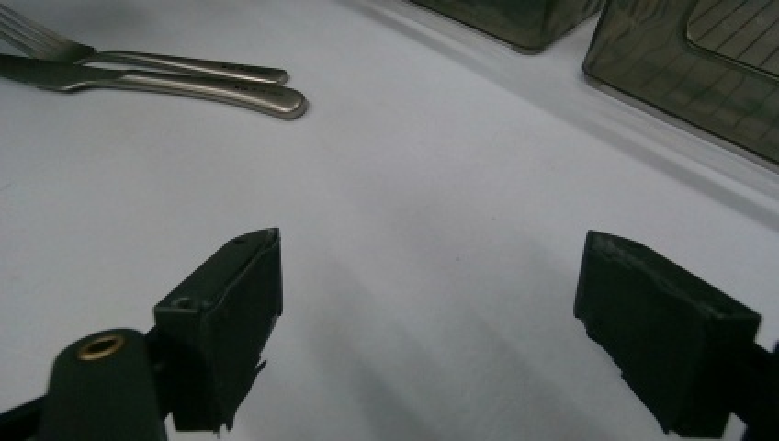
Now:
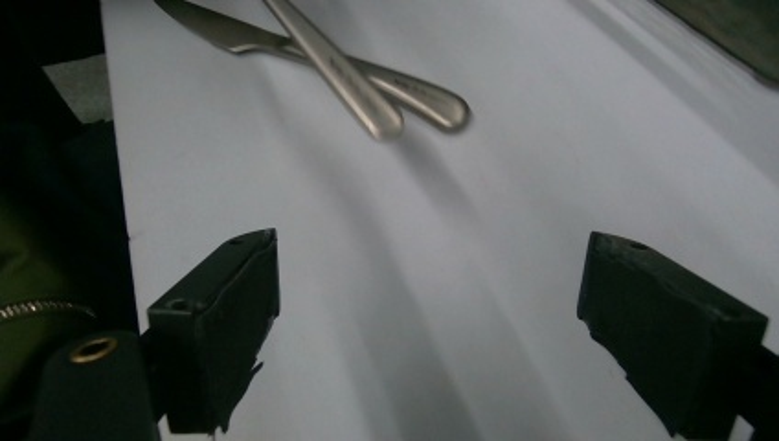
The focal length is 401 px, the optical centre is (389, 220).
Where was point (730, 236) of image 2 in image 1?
[522, 145]
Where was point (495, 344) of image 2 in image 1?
[358, 265]
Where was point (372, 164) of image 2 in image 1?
[222, 155]
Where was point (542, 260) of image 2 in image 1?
[387, 192]
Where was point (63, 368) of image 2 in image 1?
on the gripper
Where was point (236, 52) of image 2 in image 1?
[67, 90]
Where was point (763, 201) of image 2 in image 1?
[537, 120]
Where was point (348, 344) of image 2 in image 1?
hidden
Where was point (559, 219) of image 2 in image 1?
[395, 161]
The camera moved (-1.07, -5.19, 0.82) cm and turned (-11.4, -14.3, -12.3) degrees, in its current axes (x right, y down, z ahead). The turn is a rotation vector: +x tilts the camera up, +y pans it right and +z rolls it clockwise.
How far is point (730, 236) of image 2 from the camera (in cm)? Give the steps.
Same point in image 1: (522, 145)
Lens distortion: small
Corrected for the turn = (522, 145) rotated by (11.4, 14.3, 12.3) degrees = (684, 91)
Parallax in y = 91 - 236 = -145 px
Pixels from centre = 91 - 220 = -129 px
Depth = (focal length * move down - pixels from centre * move ahead) / parallax = (401 * (-5.19) - (-129) * 0.82) / (-145) = (-2081.19 - (-105.78)) / (-145) = -1975.41 / (-145) = 13.6 cm
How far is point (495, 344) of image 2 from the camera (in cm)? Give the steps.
Same point in image 1: (358, 265)
Lens distortion: small
Corrected for the turn = (358, 265) rotated by (11.4, 14.3, 12.3) degrees = (458, 188)
Parallax in y = 188 - 344 = -156 px
Pixels from centre = 188 - 220 = -32 px
Depth = (focal length * move down - pixels from centre * move ahead) / parallax = (401 * (-5.19) - (-32) * 0.82) / (-156) = (-2081.19 - (-26.24)) / (-156) = -2054.95 / (-156) = 13.2 cm
